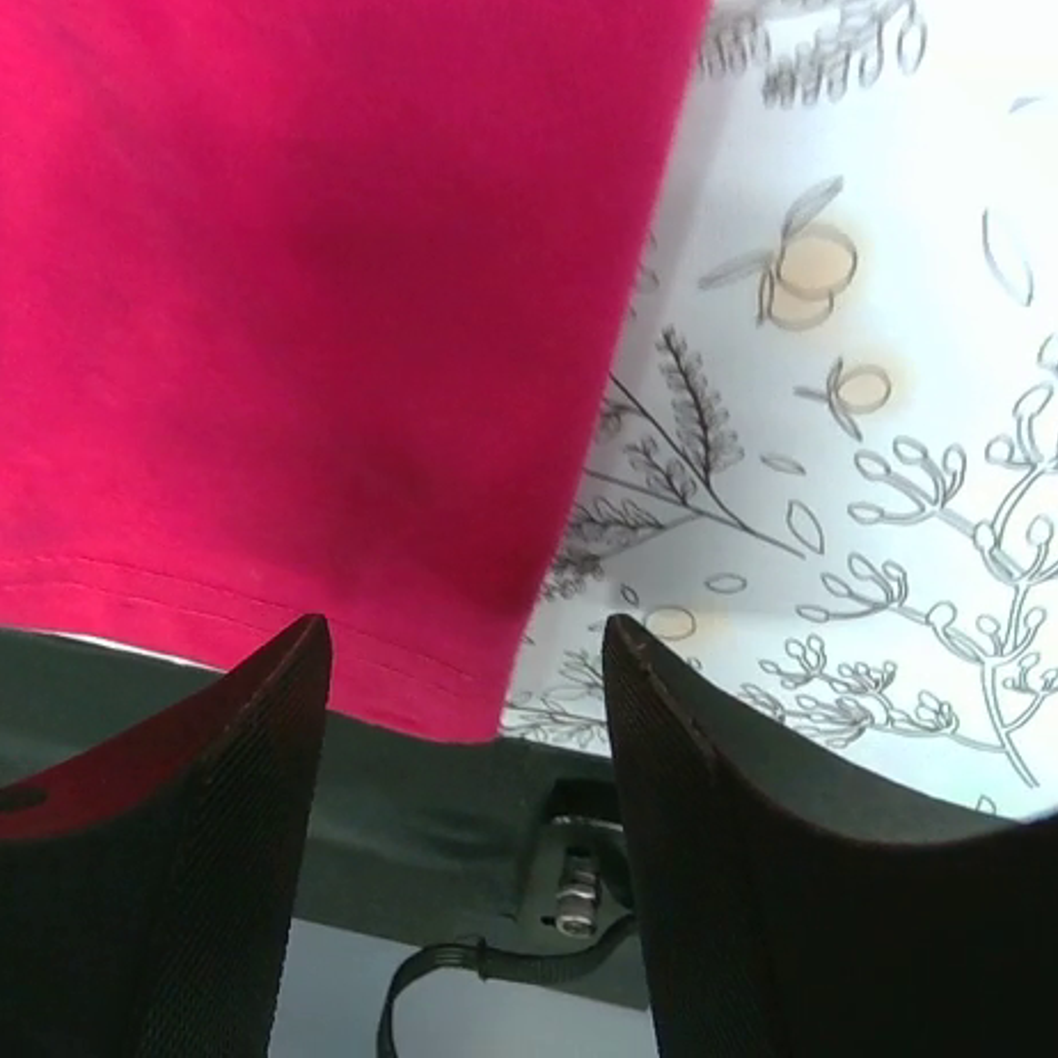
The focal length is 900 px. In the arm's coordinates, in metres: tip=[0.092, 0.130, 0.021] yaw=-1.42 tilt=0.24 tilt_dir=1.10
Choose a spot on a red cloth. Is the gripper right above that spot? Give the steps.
Red cloth: at (184, 289)
Spot straight below the gripper: (471, 608)
Gap right in the picture ≈ -0.040 m
Gap up in the picture ≈ 0.056 m
Picture right, in the arm's axes = (cos(yaw), sin(yaw)) = (cos(-1.42), sin(-1.42)) = (0.150, -0.989)
Picture up, in the arm's axes = (-sin(yaw), cos(yaw)) = (0.989, 0.150)
Move = gap right × picture right + gap up × picture up = -0.040 × (0.150, -0.989) + 0.056 × (0.989, 0.150) = (0.049, 0.048) m
Goal = tip + move = (0.092, 0.130) + (0.049, 0.048) = (0.141, 0.178) m
Distance to move = √(0.049² + 0.048²) = 0.069 m
Lined up (within 0.02 m)? 0.069 ≥ 0.02, so no
